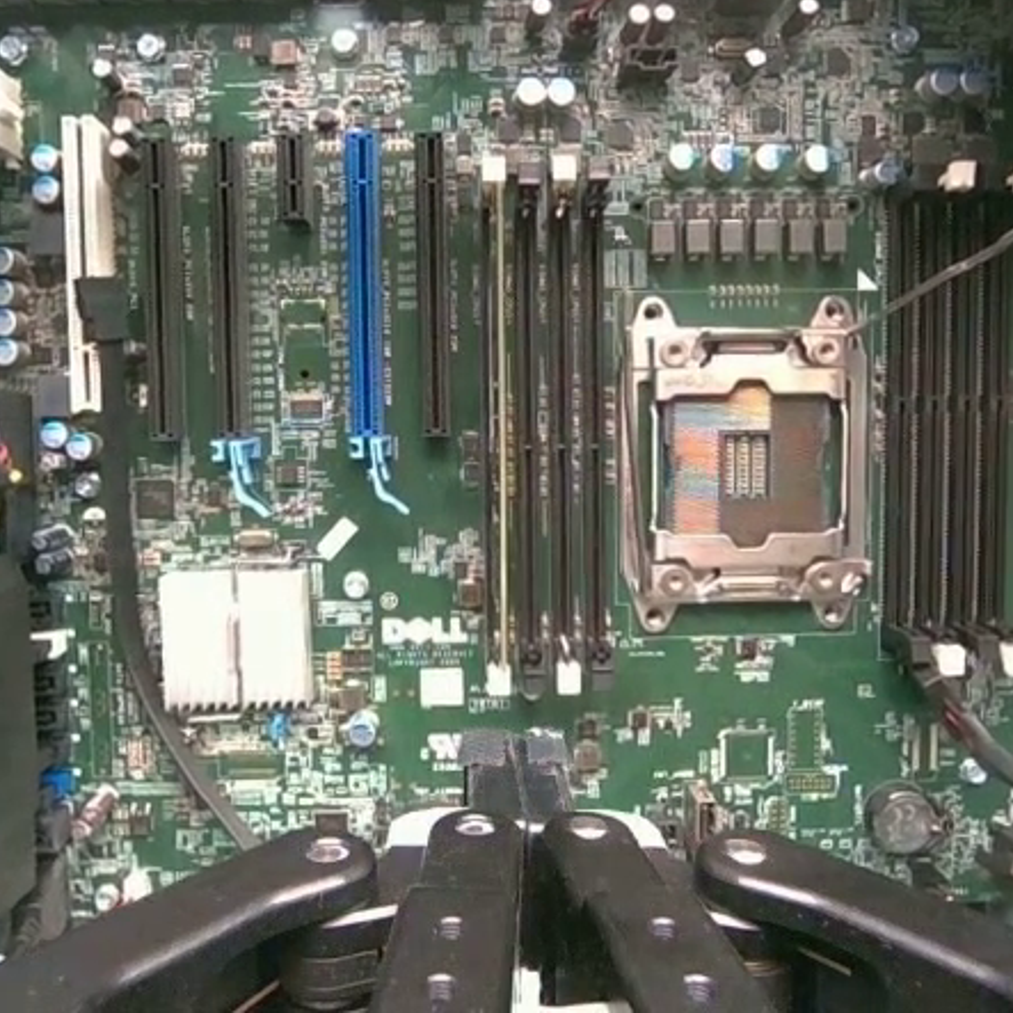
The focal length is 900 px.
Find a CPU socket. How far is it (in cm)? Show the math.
Location: (746, 419)
Endpoints: (742, 329), (745, 601)
Size in the image = sqrt((745 - 742)**2 + (601 - 329)**2) = 272 px
Real size ~ 8.4 cm
Distance from the camera = focal length * real size / size in the image = 900 * 8.4 / 272 = 27.8 cm
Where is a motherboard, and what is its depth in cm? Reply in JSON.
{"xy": [547, 417], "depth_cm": 27.8}
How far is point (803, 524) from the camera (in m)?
0.279
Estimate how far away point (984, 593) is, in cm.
28.0
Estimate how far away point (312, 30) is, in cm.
27.3
